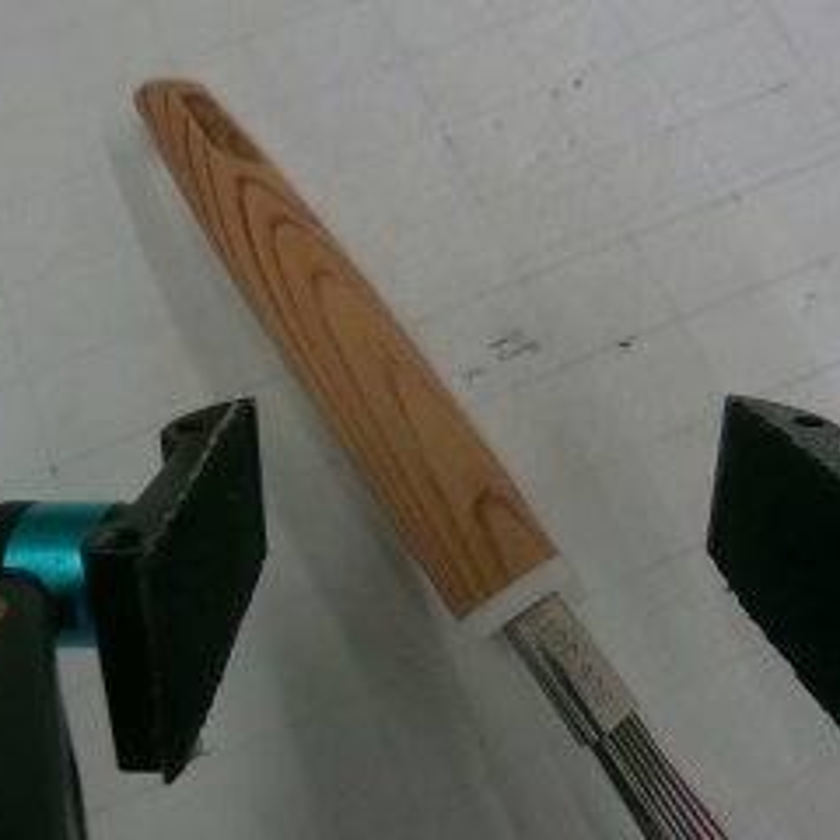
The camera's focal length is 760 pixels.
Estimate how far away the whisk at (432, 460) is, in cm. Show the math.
Real size ≈ 1.7 cm
Endpoints: (380, 495), (473, 433)
Size in the image = √((473 − 380)² + (495 − 433)²) = 112 px
Depth = focal length × real size ÷ size in the image = 760 × 1.7 ÷ 112 = 11.5 cm
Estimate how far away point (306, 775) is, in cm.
12.3
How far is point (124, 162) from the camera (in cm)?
15.8
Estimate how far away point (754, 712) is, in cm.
12.4
